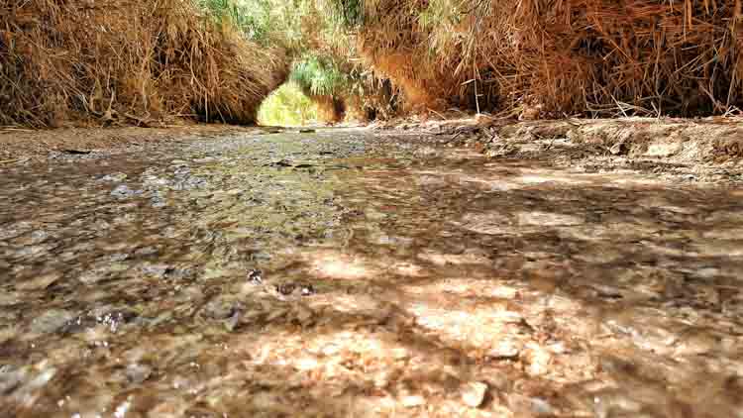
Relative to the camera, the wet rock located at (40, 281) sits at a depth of 0.756m.
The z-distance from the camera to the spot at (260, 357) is 0.690m.
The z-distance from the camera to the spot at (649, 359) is 0.683m.
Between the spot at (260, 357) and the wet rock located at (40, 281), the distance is 0.315m.
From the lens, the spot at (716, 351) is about 0.685m away.
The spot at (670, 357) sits 0.684m from the camera.
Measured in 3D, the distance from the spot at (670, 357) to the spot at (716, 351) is 0.056m.
